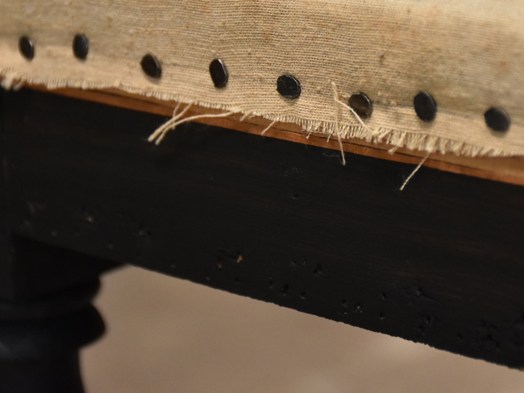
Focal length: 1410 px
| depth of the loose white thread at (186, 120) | 17.0in |
